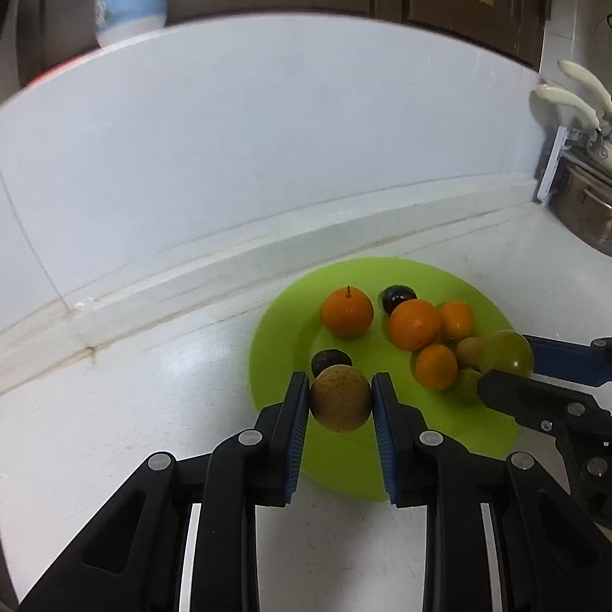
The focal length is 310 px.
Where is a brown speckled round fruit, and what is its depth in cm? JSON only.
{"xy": [340, 404], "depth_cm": 10.6}
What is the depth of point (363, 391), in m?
0.110
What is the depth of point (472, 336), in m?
0.223
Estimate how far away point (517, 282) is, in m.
0.308
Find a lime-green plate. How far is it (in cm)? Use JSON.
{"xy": [273, 364], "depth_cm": 21.2}
